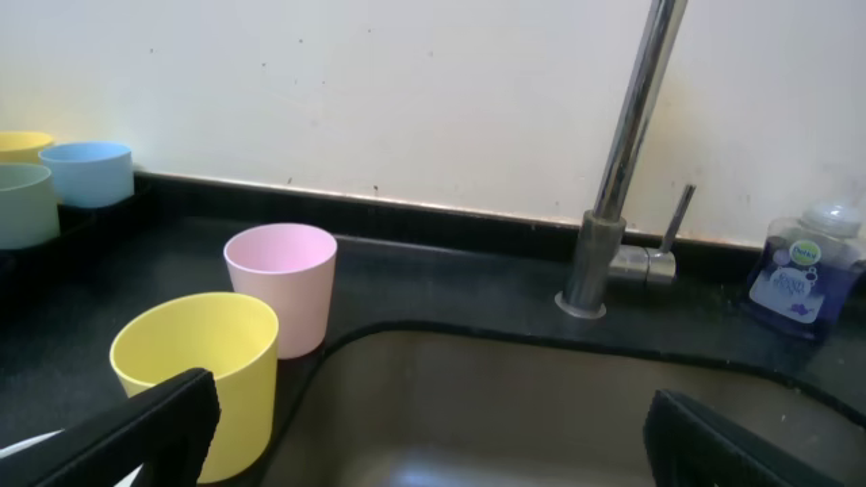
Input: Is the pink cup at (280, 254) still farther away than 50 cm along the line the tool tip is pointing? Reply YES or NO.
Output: NO.
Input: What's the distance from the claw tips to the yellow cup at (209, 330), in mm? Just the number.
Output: 221
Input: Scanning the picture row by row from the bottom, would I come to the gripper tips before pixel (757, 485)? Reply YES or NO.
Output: NO.
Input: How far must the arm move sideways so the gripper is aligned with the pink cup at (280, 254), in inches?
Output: 5.1 to the left
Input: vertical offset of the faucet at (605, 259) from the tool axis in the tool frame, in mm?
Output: 130 down
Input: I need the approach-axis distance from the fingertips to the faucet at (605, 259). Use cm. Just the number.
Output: 29.4
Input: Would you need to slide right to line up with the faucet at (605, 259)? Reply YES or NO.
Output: YES.
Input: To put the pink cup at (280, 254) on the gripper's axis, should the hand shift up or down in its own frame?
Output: down
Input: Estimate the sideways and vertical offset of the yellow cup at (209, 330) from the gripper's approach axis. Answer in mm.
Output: 139 to the left / 97 down
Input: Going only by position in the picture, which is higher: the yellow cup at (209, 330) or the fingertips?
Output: The yellow cup at (209, 330).
